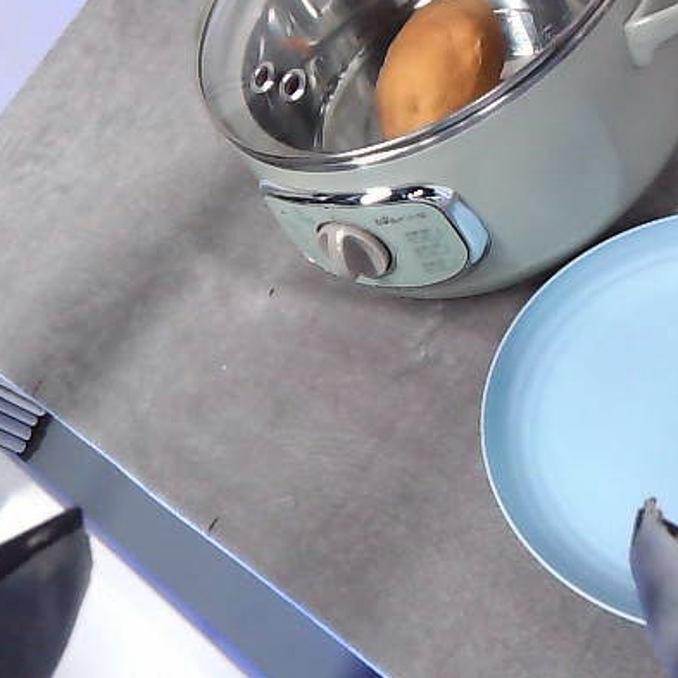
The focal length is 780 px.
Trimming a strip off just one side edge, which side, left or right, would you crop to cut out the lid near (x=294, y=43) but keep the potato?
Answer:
left
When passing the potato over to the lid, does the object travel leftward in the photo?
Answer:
yes
